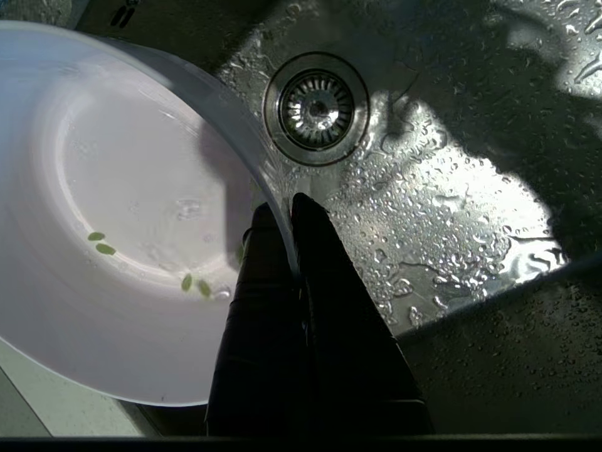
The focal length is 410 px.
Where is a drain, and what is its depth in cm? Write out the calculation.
Position in the image: (316, 96)
Endpoints: (316, 53), (316, 165)
Size in the image = 165 − 53 = 112 px
Actual size ≈ 11.3 cm
Depth = focal length × actual size ÷ size in the image = 410 × 11.3 ÷ 112 = 41.4 cm
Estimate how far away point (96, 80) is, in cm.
14.7
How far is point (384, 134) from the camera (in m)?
0.400
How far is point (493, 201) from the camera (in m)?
0.380
